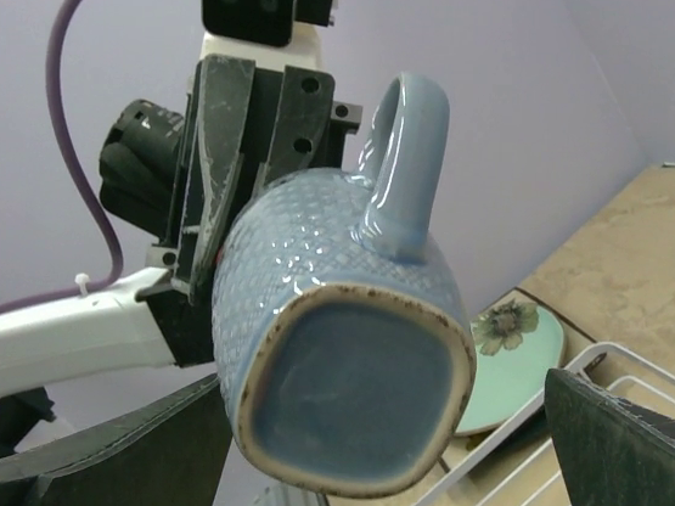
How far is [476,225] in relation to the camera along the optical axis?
80.2 cm

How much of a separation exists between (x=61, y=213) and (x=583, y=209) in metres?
0.759

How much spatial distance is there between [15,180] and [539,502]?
2.242 ft

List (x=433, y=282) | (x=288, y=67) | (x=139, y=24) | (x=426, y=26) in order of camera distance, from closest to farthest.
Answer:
(x=433, y=282) < (x=288, y=67) < (x=139, y=24) < (x=426, y=26)

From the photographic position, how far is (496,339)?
0.653 m

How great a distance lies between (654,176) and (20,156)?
0.883m

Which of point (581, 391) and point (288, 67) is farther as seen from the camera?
point (288, 67)

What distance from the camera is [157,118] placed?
1.000ft

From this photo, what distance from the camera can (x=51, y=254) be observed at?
692 millimetres

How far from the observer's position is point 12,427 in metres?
0.437

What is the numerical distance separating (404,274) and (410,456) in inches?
1.39

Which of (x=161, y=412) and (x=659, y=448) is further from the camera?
(x=161, y=412)

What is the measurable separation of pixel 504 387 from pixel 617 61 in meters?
0.528

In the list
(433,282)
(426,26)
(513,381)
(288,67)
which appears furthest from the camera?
(426,26)

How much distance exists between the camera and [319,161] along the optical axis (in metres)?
0.226

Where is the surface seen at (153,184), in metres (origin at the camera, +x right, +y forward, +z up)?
(-0.101, 0.304, 0.038)

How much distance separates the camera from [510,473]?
1.725 ft

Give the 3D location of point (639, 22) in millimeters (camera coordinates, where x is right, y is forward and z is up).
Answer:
(409, 666, 313)

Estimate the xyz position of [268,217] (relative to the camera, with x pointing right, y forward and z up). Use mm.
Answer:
(-15, 122, 8)

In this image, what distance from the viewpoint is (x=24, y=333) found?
1.228 ft

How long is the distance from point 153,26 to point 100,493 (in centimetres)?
68.4

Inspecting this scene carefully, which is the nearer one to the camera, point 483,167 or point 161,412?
point 161,412

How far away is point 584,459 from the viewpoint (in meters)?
0.109
